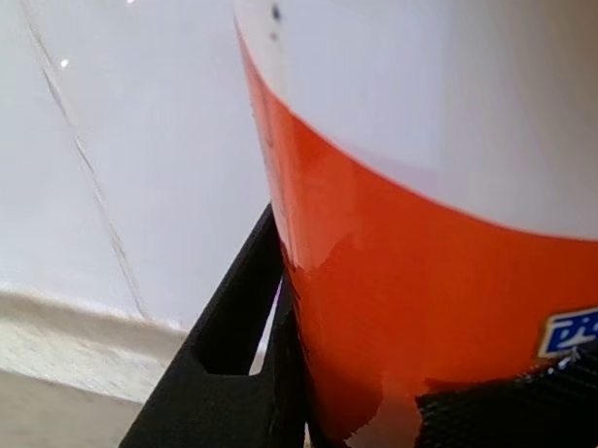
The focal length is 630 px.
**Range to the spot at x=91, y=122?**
21.8 centimeters

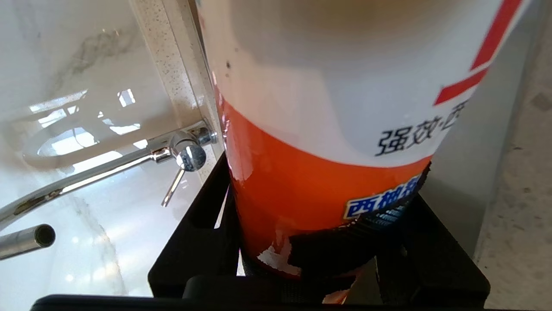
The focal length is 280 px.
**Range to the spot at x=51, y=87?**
41.0 centimeters

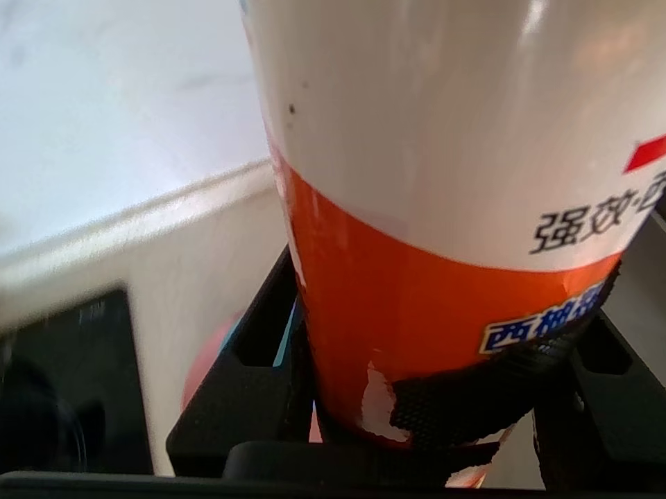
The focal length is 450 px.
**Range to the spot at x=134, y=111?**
48.1 centimeters

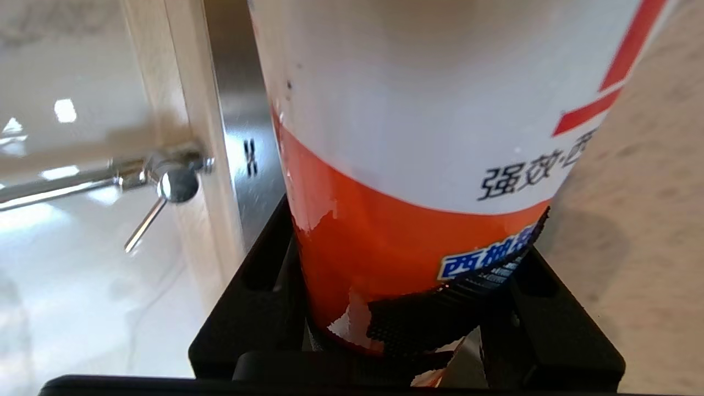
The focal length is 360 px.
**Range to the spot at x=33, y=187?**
37.4 centimeters

